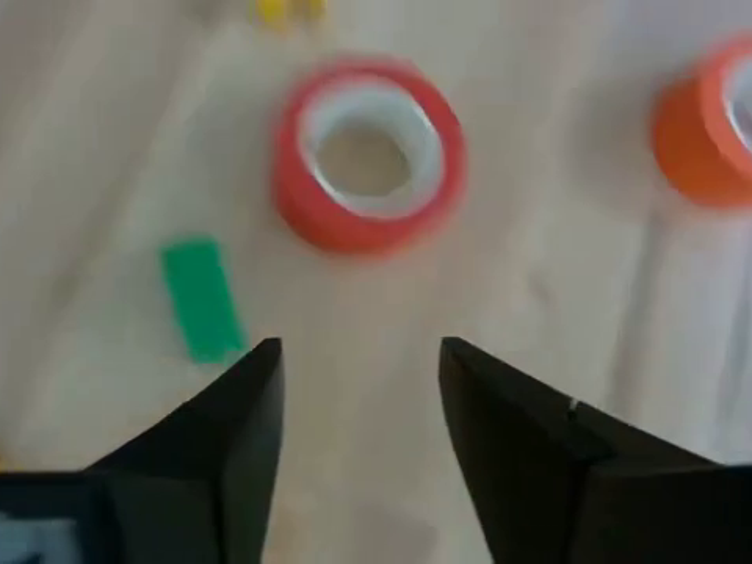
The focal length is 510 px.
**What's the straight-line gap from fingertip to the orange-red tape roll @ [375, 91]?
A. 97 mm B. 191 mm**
A

